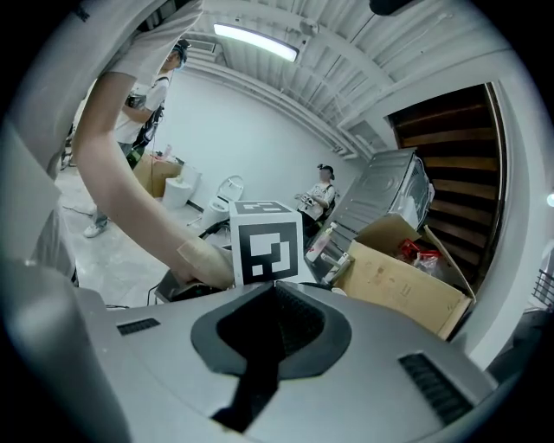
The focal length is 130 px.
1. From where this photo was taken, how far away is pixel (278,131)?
about 2.17 m
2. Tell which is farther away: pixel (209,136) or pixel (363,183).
pixel (209,136)
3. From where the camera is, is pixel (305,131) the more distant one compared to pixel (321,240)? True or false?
true
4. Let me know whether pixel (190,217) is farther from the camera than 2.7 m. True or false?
false
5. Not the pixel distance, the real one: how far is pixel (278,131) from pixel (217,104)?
about 1.30 m
